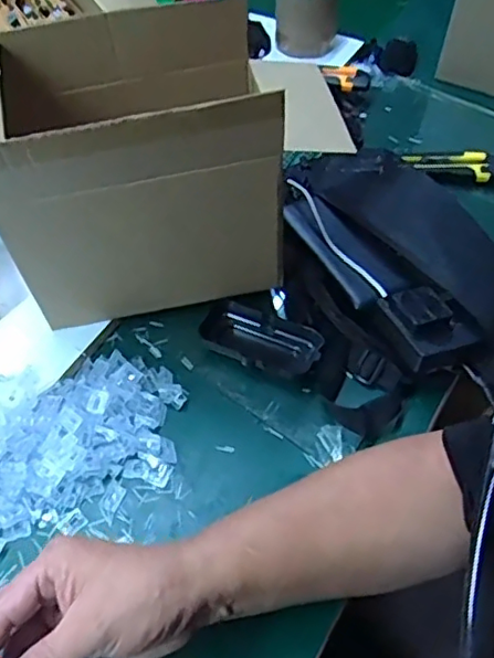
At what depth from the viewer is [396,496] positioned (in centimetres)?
42.9

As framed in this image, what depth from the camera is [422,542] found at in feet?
1.424

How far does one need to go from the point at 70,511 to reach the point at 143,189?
26.0cm

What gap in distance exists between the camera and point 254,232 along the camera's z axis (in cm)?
53.4

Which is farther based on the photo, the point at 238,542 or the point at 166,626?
the point at 238,542

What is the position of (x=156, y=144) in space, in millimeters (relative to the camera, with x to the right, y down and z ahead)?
(-63, -129, 437)

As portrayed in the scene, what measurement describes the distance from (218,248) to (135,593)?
0.289 m

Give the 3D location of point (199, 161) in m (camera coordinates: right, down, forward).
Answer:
(-0.035, -0.121, 0.456)

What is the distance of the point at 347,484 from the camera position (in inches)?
17.14

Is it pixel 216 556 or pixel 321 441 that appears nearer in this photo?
pixel 216 556

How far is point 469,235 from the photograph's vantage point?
2.085 ft

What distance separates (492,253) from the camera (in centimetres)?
64.1

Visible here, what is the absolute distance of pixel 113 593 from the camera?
362 mm

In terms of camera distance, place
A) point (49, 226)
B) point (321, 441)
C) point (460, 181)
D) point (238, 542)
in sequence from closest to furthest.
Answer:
1. point (238, 542)
2. point (49, 226)
3. point (321, 441)
4. point (460, 181)

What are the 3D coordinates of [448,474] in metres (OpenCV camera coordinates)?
(0.138, 0.100, 0.449)

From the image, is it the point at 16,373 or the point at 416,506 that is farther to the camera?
the point at 16,373

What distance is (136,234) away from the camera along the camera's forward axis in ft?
1.687

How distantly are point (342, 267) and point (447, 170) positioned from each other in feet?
0.704

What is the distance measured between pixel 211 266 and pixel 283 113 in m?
0.169

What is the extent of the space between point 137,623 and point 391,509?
0.577 ft

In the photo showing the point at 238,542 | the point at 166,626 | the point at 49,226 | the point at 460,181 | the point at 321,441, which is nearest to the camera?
the point at 166,626

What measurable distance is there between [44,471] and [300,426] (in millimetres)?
216

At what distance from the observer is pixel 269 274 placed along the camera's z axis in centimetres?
59.0
